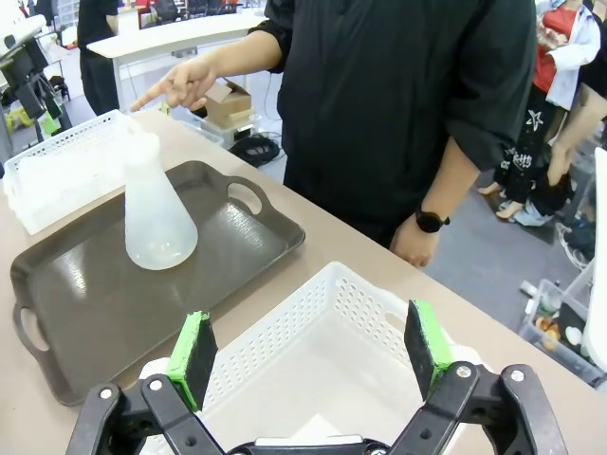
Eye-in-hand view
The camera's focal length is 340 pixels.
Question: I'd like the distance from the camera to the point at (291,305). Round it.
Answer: I'd estimate 35cm.

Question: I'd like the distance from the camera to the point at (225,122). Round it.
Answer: I'd estimate 216cm.

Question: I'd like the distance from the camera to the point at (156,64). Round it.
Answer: I'd estimate 387cm.

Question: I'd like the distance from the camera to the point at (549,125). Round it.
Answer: I'd estimate 155cm.

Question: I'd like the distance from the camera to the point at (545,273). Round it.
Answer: I'd estimate 173cm.

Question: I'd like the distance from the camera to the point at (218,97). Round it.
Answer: I'd estimate 210cm.

